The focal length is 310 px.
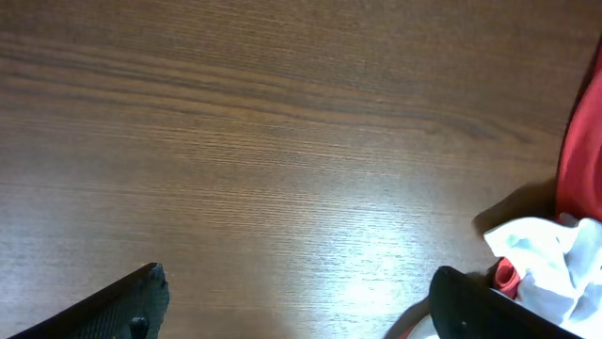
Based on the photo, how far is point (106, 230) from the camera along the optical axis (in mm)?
246

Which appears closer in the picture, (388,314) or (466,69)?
(466,69)

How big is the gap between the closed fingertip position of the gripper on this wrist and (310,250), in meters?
0.184

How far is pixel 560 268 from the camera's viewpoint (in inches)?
11.27

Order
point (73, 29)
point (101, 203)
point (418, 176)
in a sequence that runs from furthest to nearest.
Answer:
point (418, 176) → point (101, 203) → point (73, 29)

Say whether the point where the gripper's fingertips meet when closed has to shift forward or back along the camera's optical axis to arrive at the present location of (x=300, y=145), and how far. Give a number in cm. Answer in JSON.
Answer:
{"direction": "forward", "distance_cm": 15.4}

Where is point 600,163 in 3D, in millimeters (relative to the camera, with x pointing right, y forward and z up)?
(272, 272, 4)

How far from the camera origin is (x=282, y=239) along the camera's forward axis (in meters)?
0.269

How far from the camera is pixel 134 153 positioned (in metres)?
0.234

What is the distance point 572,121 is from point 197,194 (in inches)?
13.31

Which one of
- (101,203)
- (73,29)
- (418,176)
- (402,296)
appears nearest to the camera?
(73,29)

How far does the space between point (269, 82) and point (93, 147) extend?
14.2cm

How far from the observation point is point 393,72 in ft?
0.800

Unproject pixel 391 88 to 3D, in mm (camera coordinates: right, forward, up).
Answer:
(76, 247, 64)

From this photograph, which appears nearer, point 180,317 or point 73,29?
point 73,29

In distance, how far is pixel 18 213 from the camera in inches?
9.21

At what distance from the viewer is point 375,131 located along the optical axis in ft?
0.834

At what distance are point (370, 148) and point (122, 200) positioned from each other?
20.5 centimetres

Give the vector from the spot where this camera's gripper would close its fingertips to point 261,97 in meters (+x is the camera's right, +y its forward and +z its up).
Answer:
(-0.029, 0.141, 0.089)

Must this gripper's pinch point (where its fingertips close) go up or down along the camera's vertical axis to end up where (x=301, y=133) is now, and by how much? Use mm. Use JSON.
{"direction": "up", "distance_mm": 63}

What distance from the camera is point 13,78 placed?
8.30 inches

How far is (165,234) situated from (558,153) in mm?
362

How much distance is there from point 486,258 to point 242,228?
0.799 ft

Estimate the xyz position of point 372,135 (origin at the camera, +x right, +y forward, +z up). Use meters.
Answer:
(0.062, 0.255, 0.028)

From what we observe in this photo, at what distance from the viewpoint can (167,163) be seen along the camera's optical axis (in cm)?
23.9

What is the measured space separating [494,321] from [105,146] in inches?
10.04

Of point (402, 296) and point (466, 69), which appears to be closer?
point (466, 69)
